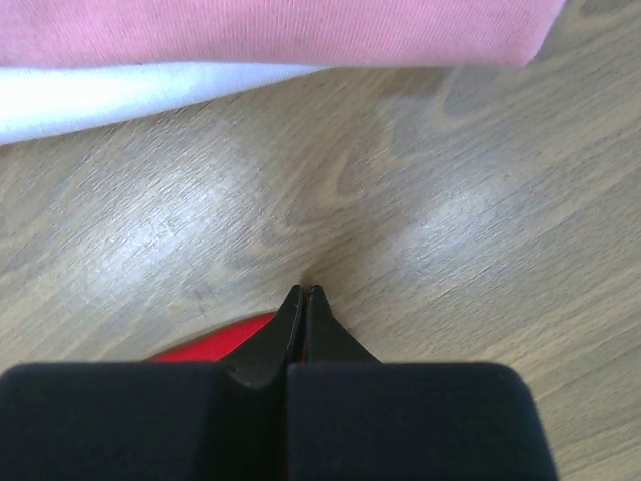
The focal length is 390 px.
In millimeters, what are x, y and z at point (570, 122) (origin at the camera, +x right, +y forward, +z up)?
(84, 132, 41)

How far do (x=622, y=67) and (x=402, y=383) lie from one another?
147 millimetres

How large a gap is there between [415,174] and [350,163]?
23 millimetres

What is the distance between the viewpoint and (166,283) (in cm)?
15.2

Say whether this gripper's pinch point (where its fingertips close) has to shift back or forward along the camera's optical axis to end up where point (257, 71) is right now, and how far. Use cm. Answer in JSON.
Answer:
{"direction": "back", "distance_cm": 5.5}

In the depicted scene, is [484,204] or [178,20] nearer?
[178,20]

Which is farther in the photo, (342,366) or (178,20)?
(178,20)

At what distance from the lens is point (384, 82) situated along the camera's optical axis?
5.07 inches

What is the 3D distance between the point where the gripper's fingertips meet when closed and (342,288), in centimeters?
1.4

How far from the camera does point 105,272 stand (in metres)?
0.151

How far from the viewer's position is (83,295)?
15.5cm

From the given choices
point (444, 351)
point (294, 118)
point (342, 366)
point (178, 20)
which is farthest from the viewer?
point (444, 351)

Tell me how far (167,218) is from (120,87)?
6.0 cm

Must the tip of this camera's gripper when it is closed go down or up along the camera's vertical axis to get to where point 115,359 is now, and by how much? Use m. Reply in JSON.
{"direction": "down", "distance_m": 0.029}

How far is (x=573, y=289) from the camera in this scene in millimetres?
151

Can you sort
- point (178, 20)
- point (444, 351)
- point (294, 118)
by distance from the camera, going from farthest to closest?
point (444, 351), point (294, 118), point (178, 20)

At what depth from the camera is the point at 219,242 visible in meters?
0.147

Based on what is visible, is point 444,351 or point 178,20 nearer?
point 178,20

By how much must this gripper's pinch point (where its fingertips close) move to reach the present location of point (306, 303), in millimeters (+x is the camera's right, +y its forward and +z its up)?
(1, -16, -1)

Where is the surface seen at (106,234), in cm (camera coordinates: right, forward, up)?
(-8.1, 14.7, 0.3)

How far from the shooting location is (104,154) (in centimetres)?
13.7

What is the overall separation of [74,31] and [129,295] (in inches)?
4.26

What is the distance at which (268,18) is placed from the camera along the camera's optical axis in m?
0.066

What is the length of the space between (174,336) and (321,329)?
85 millimetres

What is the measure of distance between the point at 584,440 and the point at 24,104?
23.7cm

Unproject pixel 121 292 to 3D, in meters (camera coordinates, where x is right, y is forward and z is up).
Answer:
(-0.079, 0.154, -0.019)

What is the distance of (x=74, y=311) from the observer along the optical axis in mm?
157
